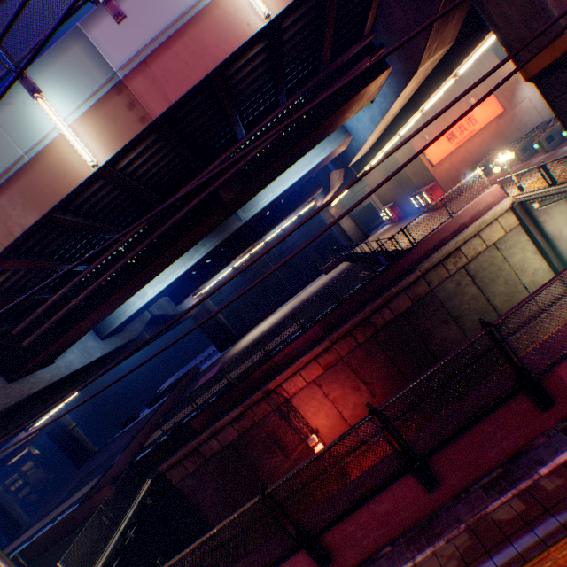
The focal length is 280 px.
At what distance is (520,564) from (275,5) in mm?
10618

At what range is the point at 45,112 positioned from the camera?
634 centimetres

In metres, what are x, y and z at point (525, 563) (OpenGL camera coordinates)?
(3.17, -3.67, -3.71)

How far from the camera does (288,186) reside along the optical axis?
15.2 m

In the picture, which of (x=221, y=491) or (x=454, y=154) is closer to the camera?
(x=221, y=491)

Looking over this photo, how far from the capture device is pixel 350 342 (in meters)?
15.5

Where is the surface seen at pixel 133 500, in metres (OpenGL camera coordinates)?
(-7.67, -11.06, -14.48)

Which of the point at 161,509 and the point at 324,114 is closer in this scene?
the point at 324,114

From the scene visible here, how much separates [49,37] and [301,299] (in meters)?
28.6

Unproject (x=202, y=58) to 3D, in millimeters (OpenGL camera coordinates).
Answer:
(-1802, 4991, -6301)

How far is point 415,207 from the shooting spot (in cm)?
2806

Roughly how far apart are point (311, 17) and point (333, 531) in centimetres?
1154

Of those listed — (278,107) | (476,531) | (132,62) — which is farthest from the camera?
(278,107)

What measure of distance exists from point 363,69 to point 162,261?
9.96 m

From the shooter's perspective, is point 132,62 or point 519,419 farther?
point 132,62

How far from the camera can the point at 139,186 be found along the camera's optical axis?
8.08m

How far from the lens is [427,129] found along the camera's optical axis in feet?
73.0

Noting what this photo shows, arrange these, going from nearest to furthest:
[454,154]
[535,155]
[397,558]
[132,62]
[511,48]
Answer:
[397,558] → [132,62] → [511,48] → [535,155] → [454,154]

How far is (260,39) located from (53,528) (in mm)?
26072

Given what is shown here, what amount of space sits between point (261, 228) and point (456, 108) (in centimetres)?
1821

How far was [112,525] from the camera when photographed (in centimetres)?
1299

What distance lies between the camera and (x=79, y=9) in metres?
6.05

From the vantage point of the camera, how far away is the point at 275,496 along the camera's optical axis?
15.5ft
